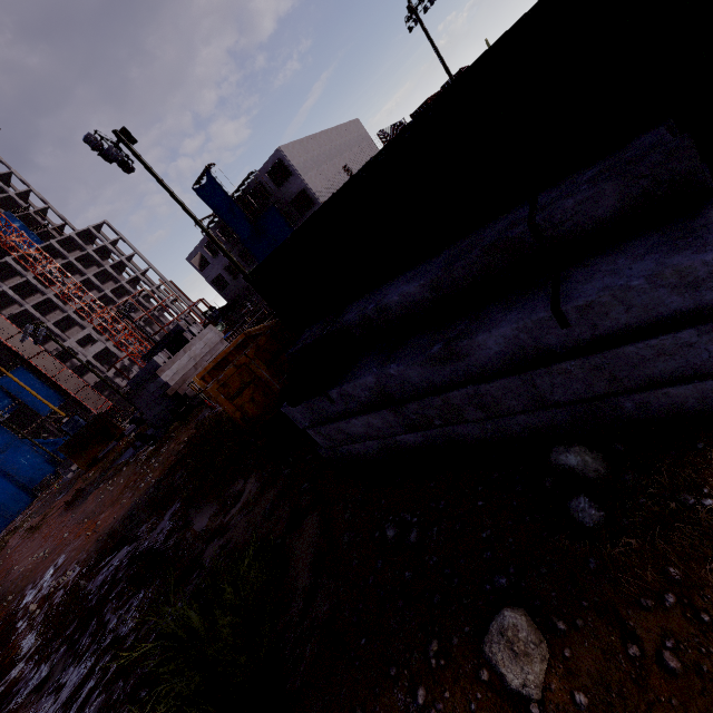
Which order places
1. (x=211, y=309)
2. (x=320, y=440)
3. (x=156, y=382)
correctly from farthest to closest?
(x=211, y=309) → (x=156, y=382) → (x=320, y=440)

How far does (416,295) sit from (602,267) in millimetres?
1449

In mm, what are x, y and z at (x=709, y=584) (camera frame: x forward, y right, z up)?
(1723, 1704, -1101)

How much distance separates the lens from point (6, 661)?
25.5 feet

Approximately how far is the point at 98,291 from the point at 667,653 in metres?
90.5

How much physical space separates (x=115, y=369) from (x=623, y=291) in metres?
75.2

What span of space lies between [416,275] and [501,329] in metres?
1.22

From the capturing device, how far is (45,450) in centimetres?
4906

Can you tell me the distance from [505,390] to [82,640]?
8.34 m

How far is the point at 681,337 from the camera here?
79.1 inches

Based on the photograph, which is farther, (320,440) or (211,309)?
(211,309)

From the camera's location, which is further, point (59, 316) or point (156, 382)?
point (59, 316)

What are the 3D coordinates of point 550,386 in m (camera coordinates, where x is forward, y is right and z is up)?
(2.56, 1.40, -0.21)

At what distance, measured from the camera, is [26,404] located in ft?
190

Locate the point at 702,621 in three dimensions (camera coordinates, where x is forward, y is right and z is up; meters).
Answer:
(1.66, 1.61, -1.24)

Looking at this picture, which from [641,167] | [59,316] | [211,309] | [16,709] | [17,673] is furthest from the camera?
[59,316]

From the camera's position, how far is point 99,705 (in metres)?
4.27

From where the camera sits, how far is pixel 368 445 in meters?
4.07

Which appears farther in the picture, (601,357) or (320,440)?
(320,440)

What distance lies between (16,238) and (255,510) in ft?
232

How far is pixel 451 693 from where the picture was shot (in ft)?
6.55

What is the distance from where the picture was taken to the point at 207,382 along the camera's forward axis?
30.7 feet

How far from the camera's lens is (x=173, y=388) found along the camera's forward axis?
52.6 ft
